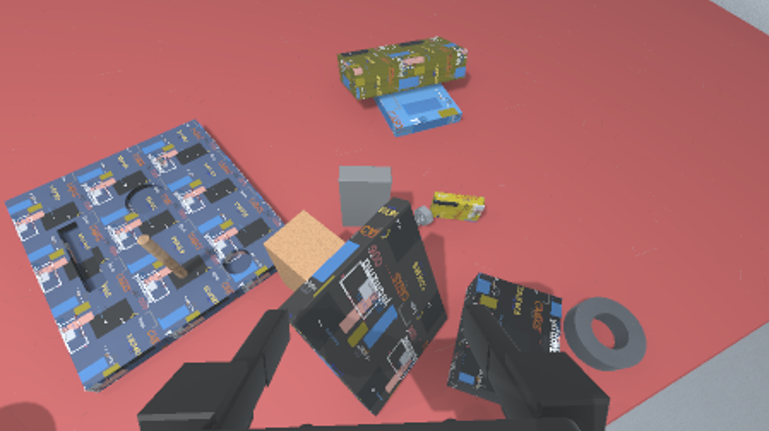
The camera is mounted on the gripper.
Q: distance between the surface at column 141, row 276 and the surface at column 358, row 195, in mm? ~203 millimeters
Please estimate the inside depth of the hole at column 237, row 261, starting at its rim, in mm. ~10 millimeters
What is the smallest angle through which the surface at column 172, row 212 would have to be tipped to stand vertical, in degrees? ~89 degrees
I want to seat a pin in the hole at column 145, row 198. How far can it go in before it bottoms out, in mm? ~5 millimeters
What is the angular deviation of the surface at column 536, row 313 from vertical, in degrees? ~90 degrees
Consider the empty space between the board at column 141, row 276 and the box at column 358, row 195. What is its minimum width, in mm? ~47 millimeters
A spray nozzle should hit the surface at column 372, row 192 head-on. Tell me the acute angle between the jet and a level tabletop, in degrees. ~0 degrees
